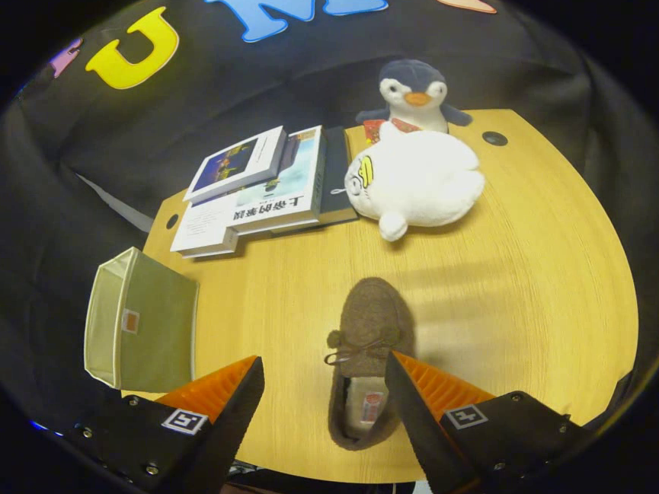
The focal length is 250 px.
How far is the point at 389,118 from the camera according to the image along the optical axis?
0.33 meters

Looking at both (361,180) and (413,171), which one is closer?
(413,171)

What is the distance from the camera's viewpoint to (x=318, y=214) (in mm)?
369

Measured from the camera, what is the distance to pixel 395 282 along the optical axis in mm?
324

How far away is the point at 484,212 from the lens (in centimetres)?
32.4

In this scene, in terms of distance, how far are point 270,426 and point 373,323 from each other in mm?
253

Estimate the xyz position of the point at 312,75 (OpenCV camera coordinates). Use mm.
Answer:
(-35, -451, 440)

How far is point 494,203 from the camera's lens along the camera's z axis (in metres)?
0.33

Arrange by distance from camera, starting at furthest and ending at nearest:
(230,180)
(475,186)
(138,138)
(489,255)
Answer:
(138,138) → (230,180) → (489,255) → (475,186)

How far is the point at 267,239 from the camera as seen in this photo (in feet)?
1.45

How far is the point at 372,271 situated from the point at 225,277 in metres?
0.27

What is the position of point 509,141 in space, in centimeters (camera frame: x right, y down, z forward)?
(36.7, -25.4, 36.9)

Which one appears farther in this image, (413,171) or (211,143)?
(211,143)

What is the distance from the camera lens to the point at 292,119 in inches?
21.91

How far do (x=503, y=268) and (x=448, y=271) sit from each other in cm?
8.2

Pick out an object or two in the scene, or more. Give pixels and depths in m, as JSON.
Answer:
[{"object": "white plush seal", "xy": [416, 180], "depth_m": 0.273}, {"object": "brown loafer", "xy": [365, 336], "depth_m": 0.239}, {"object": "plush penguin", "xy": [416, 92], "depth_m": 0.250}, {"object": "green fabric storage box", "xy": [142, 320], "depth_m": 0.295}]

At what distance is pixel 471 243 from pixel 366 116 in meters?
0.28

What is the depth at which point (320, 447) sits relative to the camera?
233 millimetres
